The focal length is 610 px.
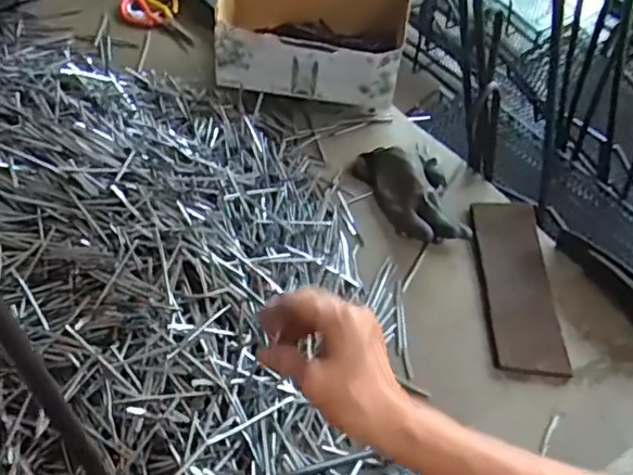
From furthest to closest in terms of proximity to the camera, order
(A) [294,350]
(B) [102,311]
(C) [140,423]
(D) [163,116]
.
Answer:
(D) [163,116], (B) [102,311], (C) [140,423], (A) [294,350]

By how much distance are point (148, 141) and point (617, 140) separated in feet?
2.164

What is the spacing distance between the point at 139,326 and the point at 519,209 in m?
0.505

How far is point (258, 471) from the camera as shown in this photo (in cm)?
60.0

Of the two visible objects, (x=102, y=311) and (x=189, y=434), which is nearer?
(x=189, y=434)

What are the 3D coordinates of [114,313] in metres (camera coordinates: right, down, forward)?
(-0.216, 0.082, 0.641)

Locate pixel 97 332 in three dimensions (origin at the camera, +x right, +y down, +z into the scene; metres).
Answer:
(-0.232, 0.100, 0.633)

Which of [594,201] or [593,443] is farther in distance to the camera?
[594,201]

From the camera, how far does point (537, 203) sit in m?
0.838

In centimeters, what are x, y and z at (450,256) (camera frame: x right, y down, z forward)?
(16.9, 2.5, 78.2)

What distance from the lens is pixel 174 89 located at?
36.43 inches

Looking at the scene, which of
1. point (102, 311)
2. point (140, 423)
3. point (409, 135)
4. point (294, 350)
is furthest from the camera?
point (409, 135)

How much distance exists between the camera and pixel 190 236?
0.703 m

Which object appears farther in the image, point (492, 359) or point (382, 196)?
point (382, 196)

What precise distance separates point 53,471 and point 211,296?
235 millimetres

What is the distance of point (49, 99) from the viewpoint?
784 mm

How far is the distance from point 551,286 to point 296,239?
12.67 inches

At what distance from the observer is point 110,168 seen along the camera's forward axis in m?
0.734

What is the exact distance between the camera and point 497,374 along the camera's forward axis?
0.692m

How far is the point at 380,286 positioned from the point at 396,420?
1.255 ft

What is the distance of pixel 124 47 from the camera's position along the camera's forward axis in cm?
104.5

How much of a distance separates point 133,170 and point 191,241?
122 mm

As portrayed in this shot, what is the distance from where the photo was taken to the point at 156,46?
1.042m
